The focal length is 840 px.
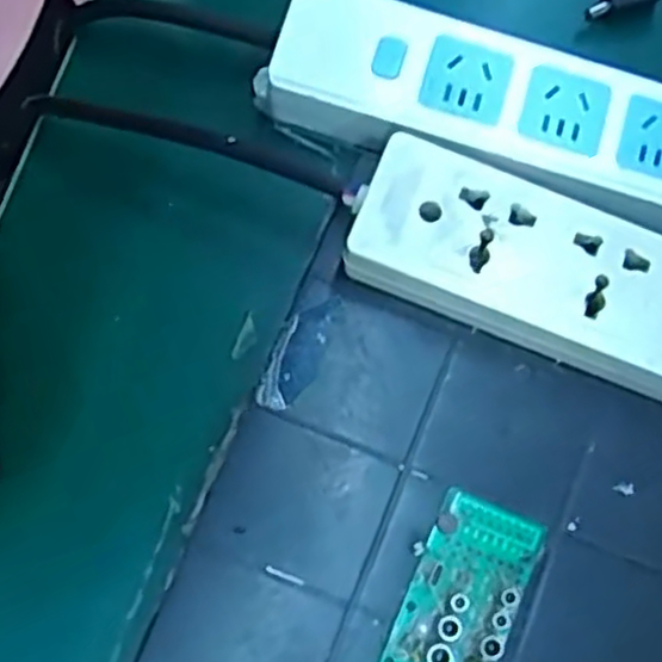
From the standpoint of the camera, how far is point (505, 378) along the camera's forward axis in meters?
0.33

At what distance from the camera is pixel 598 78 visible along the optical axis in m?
0.34

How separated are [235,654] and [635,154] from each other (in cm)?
24.9

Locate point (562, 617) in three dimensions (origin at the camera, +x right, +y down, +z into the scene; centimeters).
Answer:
(8.7, 10.7, 30.3)

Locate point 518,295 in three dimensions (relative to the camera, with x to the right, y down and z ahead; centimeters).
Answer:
(6.7, -1.3, 29.8)

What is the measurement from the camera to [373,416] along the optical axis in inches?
12.68

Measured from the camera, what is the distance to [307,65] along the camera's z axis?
345 millimetres

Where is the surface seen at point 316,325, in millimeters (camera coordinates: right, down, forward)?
(-5, -2, 329)

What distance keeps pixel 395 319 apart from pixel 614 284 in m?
0.09

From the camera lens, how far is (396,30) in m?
0.35

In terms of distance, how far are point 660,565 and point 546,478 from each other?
0.06 metres

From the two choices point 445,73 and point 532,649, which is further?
point 445,73

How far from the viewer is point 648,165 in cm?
33.7

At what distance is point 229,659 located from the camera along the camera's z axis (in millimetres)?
296

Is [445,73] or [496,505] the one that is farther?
[445,73]

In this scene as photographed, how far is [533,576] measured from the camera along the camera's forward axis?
30.6cm

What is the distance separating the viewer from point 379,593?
30.4 centimetres

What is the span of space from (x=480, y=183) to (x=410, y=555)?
0.457 feet

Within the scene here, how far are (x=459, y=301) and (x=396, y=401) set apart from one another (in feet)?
0.16

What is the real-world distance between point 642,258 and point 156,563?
8.52 inches
